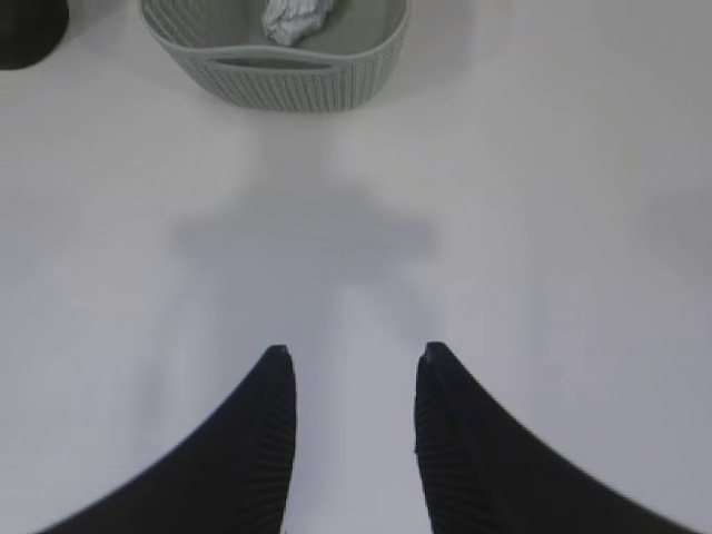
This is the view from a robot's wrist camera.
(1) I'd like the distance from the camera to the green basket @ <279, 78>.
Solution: about 12.1in
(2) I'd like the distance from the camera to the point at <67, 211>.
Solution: about 14.4in
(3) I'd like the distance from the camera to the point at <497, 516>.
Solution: about 2.4in
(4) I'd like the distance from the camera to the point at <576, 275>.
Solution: about 13.8in
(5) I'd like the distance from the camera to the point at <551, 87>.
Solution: about 14.8in
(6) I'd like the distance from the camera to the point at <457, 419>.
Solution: about 3.4in
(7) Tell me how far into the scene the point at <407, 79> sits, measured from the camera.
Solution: about 15.0in
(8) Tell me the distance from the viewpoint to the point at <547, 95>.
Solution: about 14.8in
